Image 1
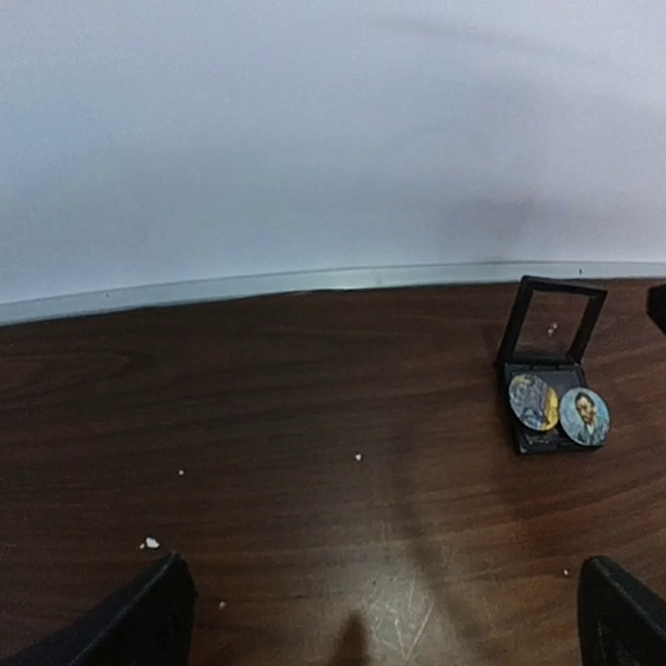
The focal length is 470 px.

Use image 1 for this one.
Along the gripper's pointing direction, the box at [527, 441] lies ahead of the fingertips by 18.6 centimeters.
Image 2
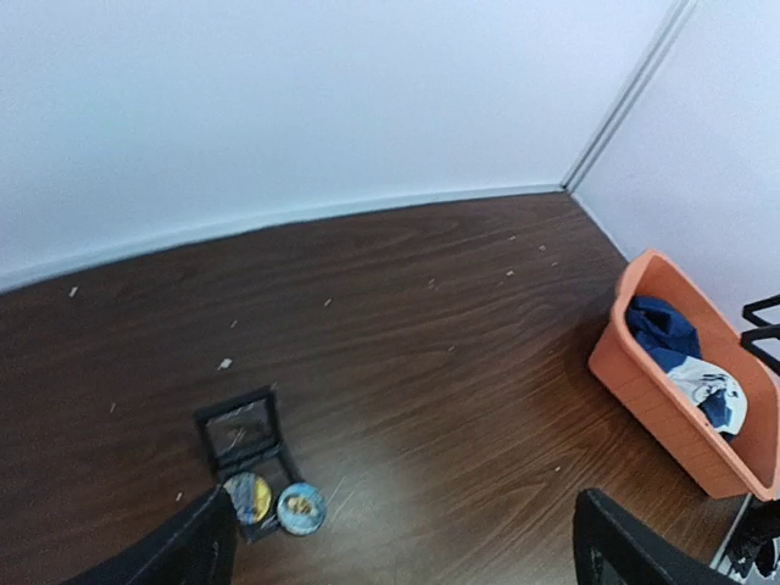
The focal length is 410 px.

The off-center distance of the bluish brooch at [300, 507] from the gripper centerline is 8.8 centimeters to the left.
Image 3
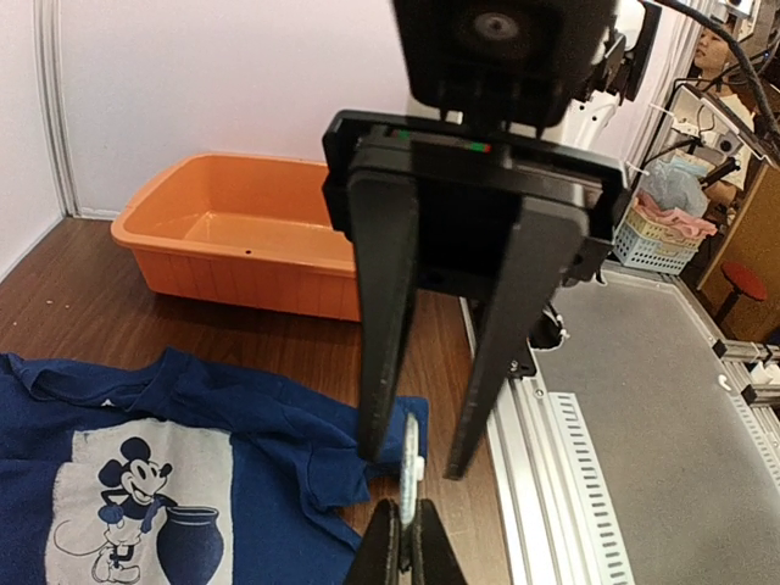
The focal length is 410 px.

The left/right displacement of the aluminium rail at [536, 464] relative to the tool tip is 13.7 centimeters to the right.
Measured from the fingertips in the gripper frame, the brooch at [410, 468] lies 0.1 centimeters to the right, 1.4 centimeters up and 0.4 centimeters forward.
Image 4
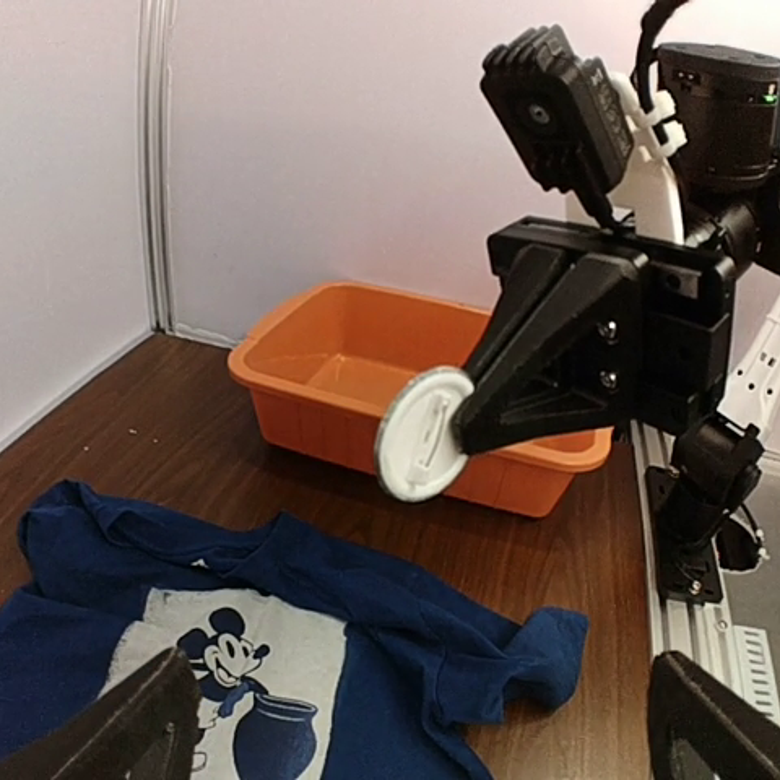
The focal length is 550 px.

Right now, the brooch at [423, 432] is 8.2 centimeters from the gripper tips.
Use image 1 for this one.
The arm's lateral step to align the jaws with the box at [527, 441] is 9.6 centimeters to the right.
